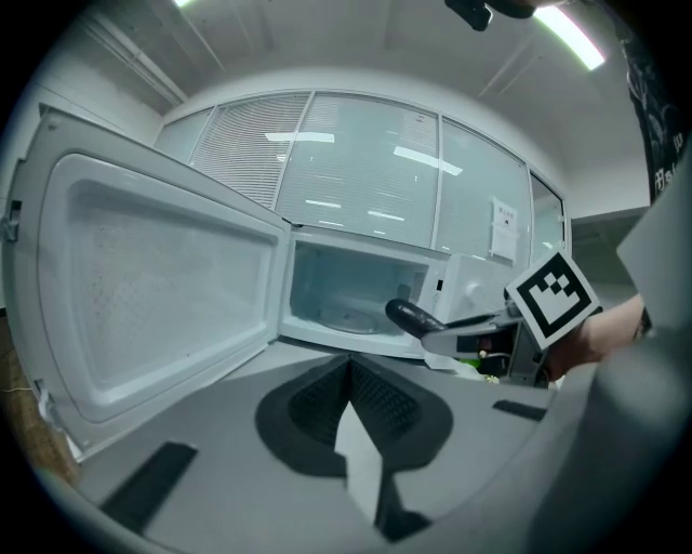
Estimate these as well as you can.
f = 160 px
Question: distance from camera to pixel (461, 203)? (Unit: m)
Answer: I'd estimate 0.982 metres.

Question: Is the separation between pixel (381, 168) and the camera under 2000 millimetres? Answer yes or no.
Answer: Yes.

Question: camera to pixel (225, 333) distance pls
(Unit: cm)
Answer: Somewhere near 19.0 centimetres.

